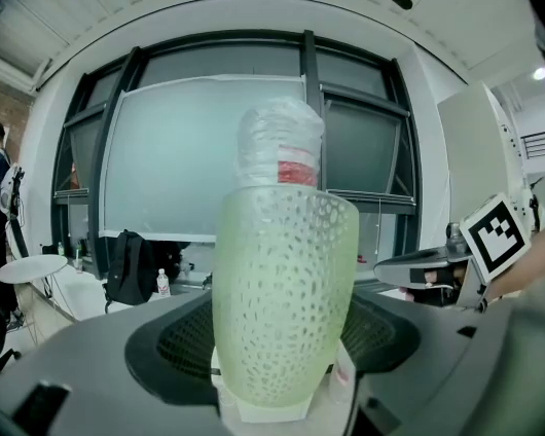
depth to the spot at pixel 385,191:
118.1 centimeters
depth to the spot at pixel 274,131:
35.9 centimeters
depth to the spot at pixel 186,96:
90.1 centimeters
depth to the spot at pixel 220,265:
6.6 centimeters
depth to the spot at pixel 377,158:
110.5 centimeters
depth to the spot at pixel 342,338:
7.3 centimeters
